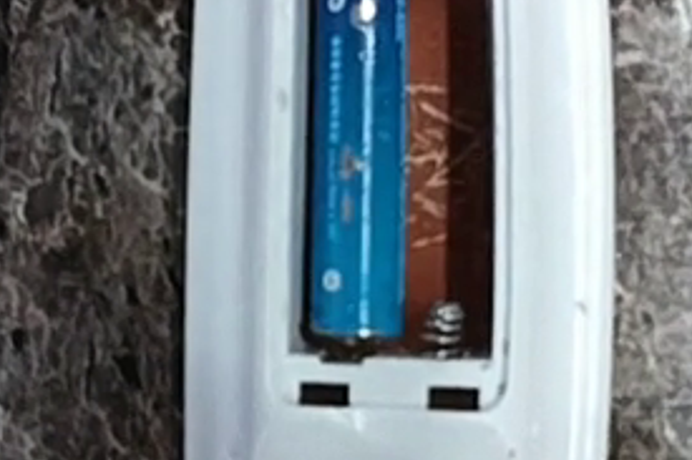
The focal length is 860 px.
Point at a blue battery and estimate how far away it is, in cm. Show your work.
Pixel: (358, 49)
Edges: (313, 151), (406, 153)
Apparent span = √((406 - 313)² + (153 - 151)²) = 93 px
Physical span ≈ 1.0 cm
Depth = focal length · physical span / apparent span = 860 · 1.0 / 93 = 9.2 cm
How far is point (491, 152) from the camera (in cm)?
9.1
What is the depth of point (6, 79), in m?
0.119
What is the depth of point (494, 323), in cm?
9.1
